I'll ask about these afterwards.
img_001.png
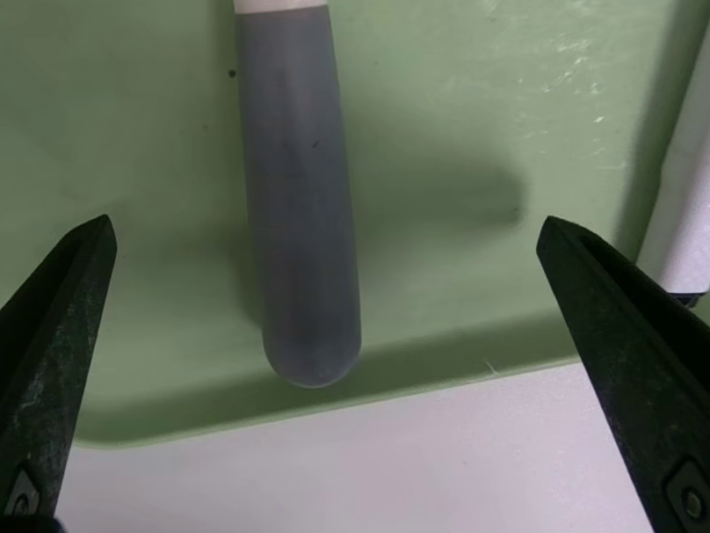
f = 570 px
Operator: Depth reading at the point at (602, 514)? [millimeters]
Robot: Around 198 mm
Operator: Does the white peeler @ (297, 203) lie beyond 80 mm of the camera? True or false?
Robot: True
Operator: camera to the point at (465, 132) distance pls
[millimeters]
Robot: Around 125 mm
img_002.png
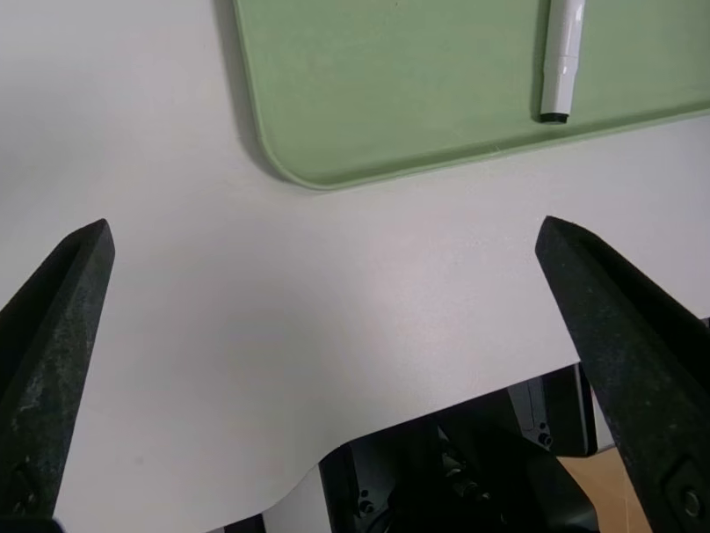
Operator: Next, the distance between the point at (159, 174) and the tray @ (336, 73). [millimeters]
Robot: Around 104 mm
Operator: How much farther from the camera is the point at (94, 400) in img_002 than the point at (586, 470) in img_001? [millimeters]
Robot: 78 mm
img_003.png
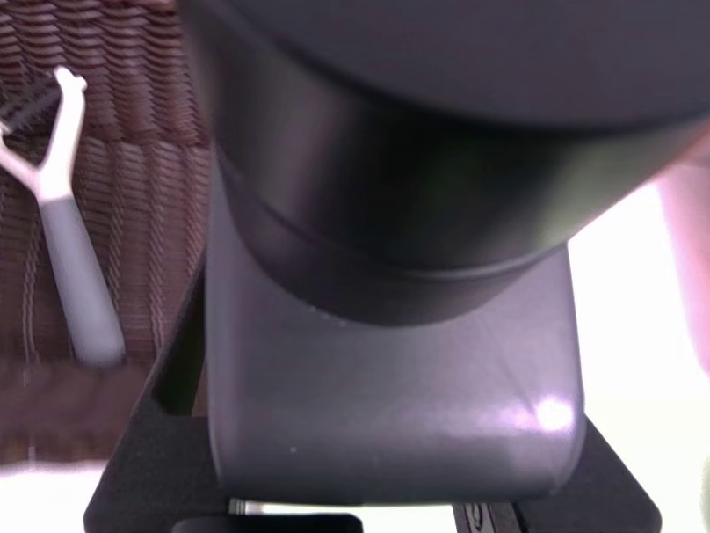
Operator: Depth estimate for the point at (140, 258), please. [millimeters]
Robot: Around 292 mm
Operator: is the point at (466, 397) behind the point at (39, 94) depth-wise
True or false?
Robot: False
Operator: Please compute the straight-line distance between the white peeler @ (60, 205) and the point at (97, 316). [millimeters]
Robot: Around 58 mm
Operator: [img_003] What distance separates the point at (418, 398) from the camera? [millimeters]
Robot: Around 65 mm
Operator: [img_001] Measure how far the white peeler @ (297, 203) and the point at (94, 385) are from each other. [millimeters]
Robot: Around 87 mm
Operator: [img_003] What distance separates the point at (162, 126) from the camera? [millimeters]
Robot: Around 301 mm
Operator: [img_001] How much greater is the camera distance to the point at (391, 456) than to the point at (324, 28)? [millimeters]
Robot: Around 72 mm
